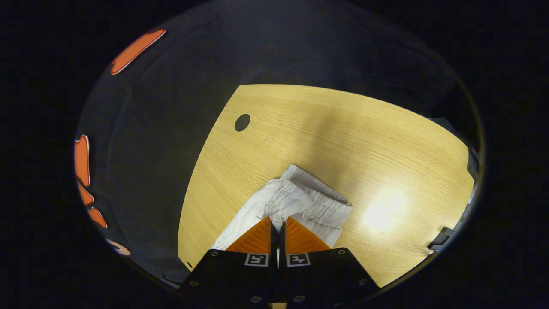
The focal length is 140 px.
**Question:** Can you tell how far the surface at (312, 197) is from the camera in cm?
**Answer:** 19.8cm

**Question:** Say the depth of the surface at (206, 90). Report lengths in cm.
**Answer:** 37.1cm

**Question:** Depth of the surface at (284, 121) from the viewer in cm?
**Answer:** 29.1cm

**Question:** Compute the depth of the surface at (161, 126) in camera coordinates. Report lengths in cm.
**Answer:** 31.4cm

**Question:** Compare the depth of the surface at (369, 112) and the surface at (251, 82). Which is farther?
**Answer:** the surface at (251, 82)

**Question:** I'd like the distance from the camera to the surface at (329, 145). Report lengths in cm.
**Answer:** 22.9cm

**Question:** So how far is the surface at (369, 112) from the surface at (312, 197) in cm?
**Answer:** 20.6cm

